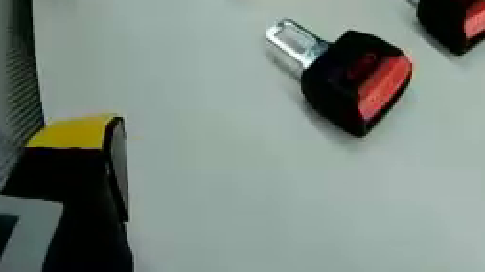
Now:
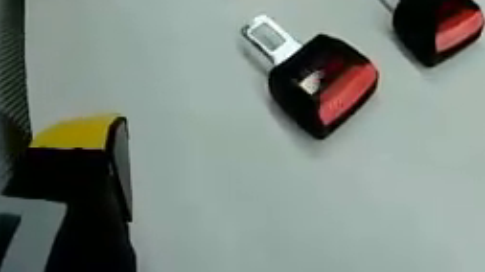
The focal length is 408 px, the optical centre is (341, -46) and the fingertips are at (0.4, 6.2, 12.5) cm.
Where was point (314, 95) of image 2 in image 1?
[351, 92]
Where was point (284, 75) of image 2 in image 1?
[317, 75]
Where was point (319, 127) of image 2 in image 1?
[359, 124]
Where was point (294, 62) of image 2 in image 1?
[325, 61]
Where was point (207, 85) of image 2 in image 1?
[235, 92]
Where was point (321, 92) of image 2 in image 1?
[358, 88]
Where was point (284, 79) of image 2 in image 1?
[318, 79]
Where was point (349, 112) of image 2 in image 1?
[388, 105]
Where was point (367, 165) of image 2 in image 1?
[404, 158]
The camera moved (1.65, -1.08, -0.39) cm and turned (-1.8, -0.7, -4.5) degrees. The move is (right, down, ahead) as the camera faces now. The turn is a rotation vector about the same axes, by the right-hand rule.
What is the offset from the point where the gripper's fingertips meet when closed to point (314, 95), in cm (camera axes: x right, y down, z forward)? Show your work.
Same point in image 1: (351, 92)
Lens distortion: small
Corrected for the turn = (351, 92) rotated by (1.8, 0.7, 4.5) degrees = (346, 78)
Parallax in x = 346 - 314 = 32 px
Pixels from centre = 346 - 341 = 5 px
Depth = (focal length * move right - pixels from centre * move ahead) / parallax = (408 * 1.65 - 5 * (-0.39)) / 32 = (673.2 - (-1.95)) / 32 = 675.15 / 32 = 21.1 cm
Right of the camera ~ -1.5 cm
Down from the camera ~ 7.6 cm
Offset = (right, down, depth) - fingertips = (-1.5, 7.6, 21.1) - (0.4, 6.2, 12.5) = (-1.9, 1.4, 8.6) cm
Would closing now pinch that exact spot? no
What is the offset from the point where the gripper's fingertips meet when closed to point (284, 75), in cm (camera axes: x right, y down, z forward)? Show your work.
Same point in image 1: (317, 75)
Lens distortion: small
Corrected for the turn = (317, 75) rotated by (1.8, 0.7, 4.5) degrees = (313, 59)
Parallax in x = 313 - 284 = 29 px
Pixels from centre = 313 - 341 = -28 px
Depth = (focal length * move right - pixels from centre * move ahead) / parallax = (408 * 1.65 - (-28) * (-0.39)) / 29 = (673.2 - 10.92) / 29 = 662.28 / 29 = 22.8 cm
Right of the camera ~ -3.3 cm
Down from the camera ~ 7.1 cm
Offset = (right, down, depth) - fingertips = (-3.3, 7.1, 22.8) - (0.4, 6.2, 12.5) = (-3.7, 0.9, 10.3) cm
Would closing now pinch that exact spot? no
